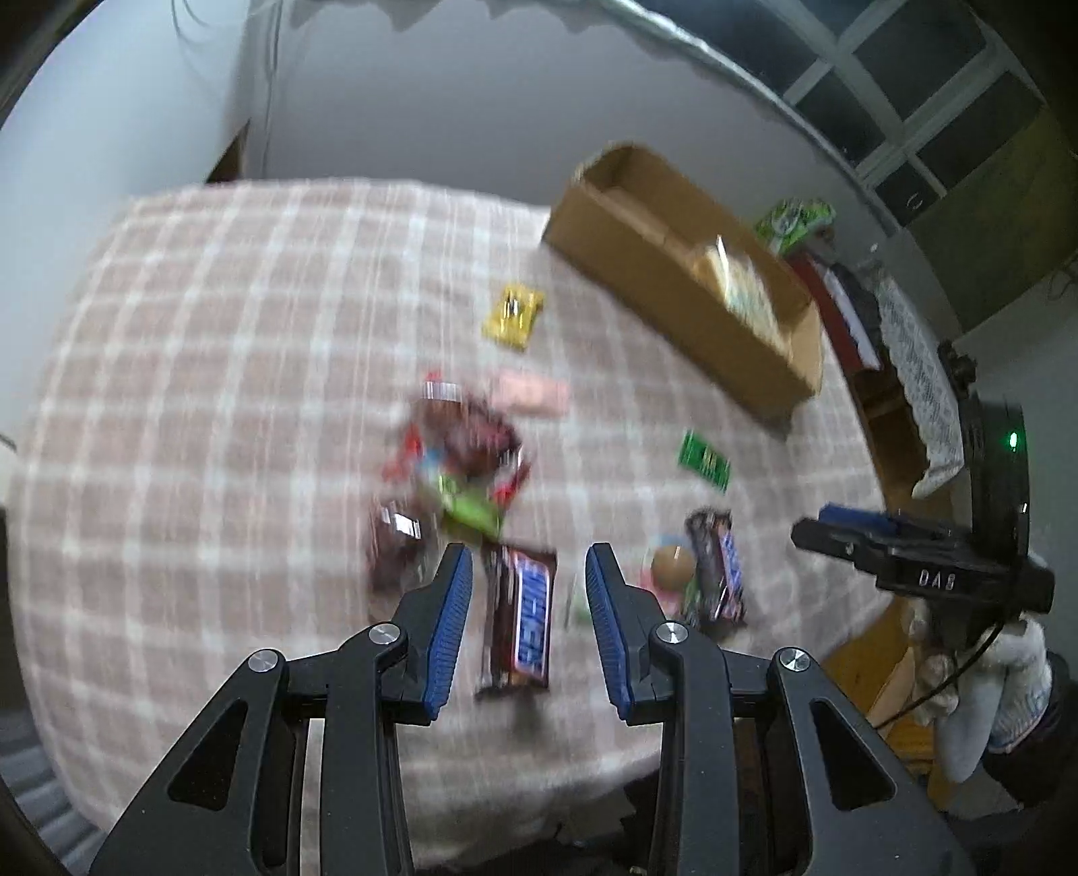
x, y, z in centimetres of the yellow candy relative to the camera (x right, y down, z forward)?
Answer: (-1.3, -7.9, 25.0)
